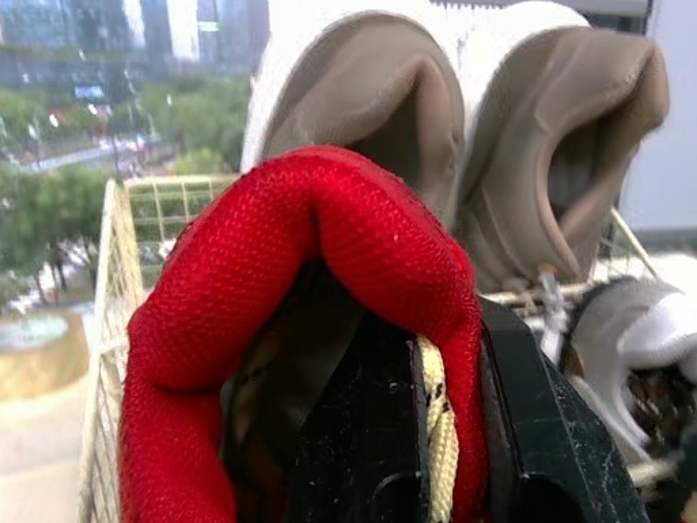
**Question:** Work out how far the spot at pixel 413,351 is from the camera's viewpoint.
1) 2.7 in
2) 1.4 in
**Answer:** 1)

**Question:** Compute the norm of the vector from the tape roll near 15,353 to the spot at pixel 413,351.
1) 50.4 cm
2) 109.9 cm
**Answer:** 1)

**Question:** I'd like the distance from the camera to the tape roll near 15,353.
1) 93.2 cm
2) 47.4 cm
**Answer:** 2)

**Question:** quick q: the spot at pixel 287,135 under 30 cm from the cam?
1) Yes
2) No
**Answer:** 1)

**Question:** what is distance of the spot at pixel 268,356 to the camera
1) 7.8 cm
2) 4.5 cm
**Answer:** 1)

